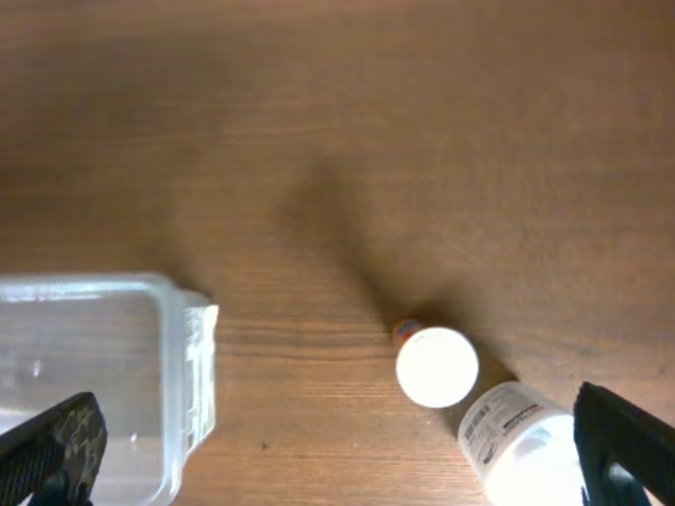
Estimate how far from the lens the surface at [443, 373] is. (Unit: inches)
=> 8.0
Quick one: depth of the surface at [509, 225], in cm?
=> 34.4
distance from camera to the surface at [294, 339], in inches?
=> 13.7
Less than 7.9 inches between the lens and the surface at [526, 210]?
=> No.
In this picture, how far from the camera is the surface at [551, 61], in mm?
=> 354
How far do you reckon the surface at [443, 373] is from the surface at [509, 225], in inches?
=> 7.0
